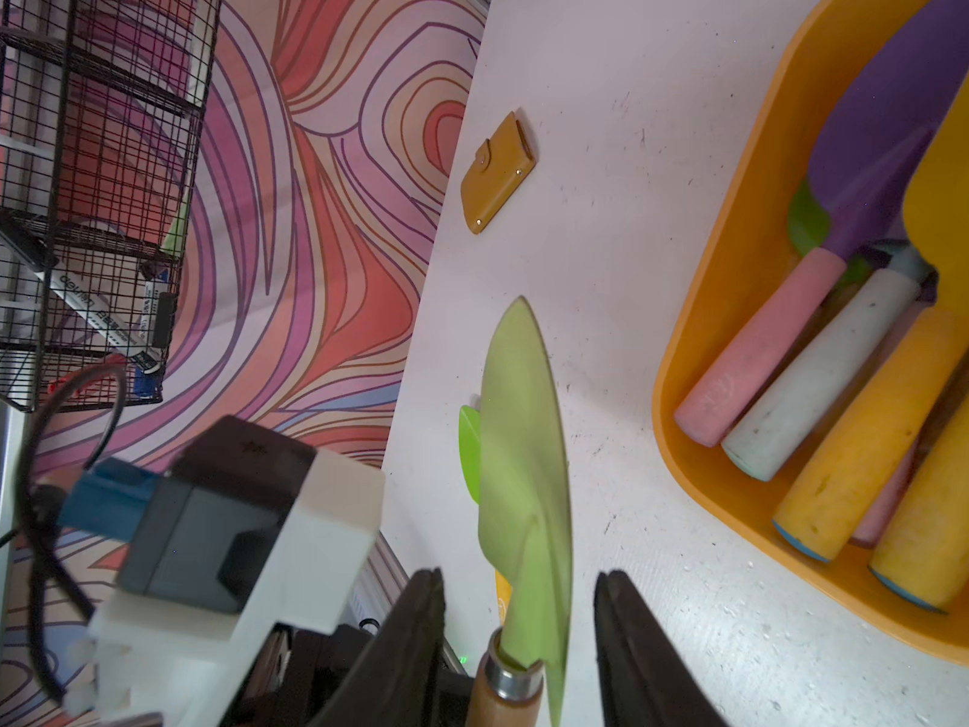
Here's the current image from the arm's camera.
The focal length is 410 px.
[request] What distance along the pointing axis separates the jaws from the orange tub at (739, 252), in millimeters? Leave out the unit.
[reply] 162
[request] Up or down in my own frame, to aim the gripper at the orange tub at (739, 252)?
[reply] up
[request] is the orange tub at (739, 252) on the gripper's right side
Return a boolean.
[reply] True
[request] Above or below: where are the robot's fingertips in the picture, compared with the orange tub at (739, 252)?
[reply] Below
